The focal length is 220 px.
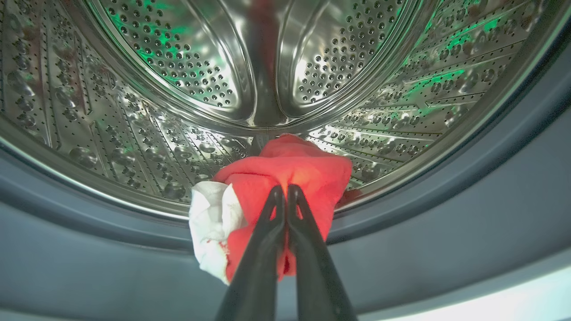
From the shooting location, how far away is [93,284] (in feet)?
0.449

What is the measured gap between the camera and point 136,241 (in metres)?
0.172

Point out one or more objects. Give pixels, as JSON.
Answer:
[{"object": "red garment", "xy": [303, 164]}, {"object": "grey gasket", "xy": [446, 223]}]

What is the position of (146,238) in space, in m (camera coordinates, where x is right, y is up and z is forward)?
(-0.117, -0.054, 0.176)

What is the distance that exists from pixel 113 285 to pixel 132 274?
12 mm

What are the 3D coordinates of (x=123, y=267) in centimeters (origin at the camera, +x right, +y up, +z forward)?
(-12.0, -6.9, 15.4)

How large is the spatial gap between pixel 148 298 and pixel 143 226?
0.196ft

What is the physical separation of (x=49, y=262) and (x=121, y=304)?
0.176 feet

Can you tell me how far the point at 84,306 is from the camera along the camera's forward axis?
0.415 ft

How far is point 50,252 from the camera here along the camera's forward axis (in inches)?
5.32

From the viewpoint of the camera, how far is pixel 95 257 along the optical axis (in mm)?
149

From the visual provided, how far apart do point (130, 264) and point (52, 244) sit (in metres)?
0.051

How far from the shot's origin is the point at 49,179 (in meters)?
0.164

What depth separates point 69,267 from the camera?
136mm

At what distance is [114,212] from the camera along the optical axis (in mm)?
178
